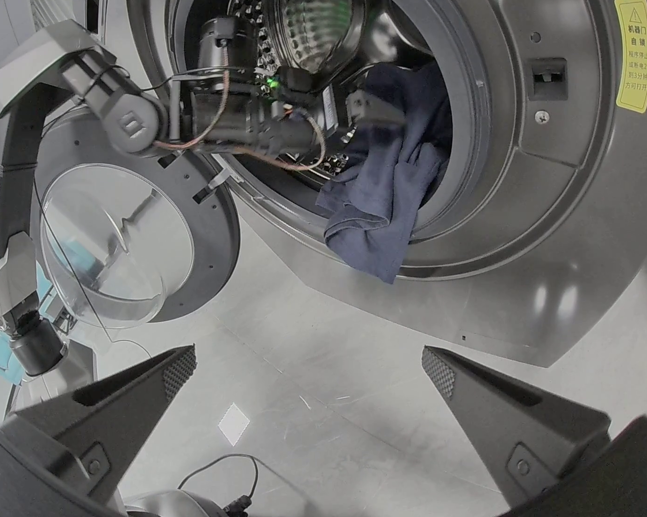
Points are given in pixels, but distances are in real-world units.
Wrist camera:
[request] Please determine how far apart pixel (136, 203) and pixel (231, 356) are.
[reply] 556 mm.
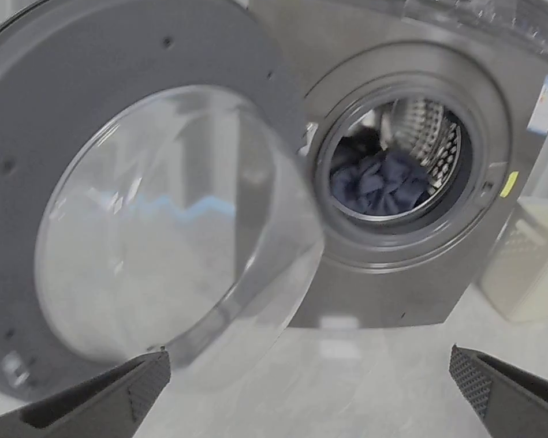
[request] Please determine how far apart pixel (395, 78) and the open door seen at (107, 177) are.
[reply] 417 mm.
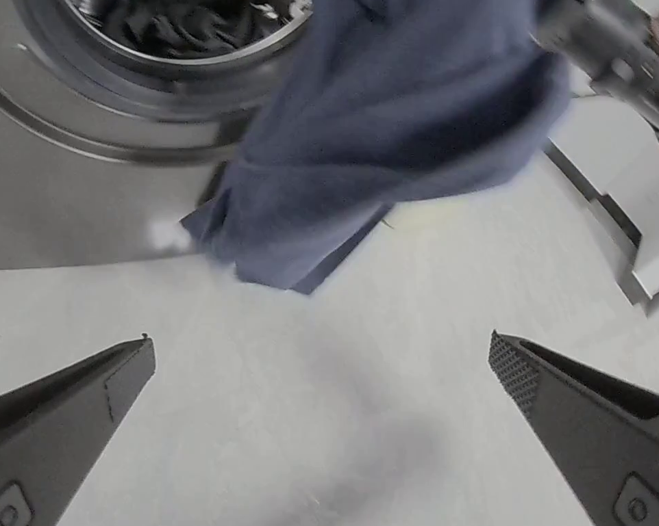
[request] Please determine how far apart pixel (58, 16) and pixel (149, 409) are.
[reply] 464 mm.
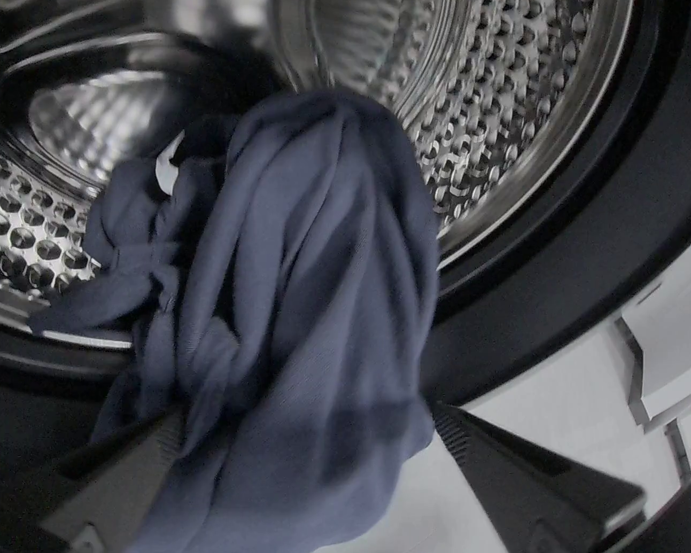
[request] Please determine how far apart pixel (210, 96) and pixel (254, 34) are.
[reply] 70 mm.
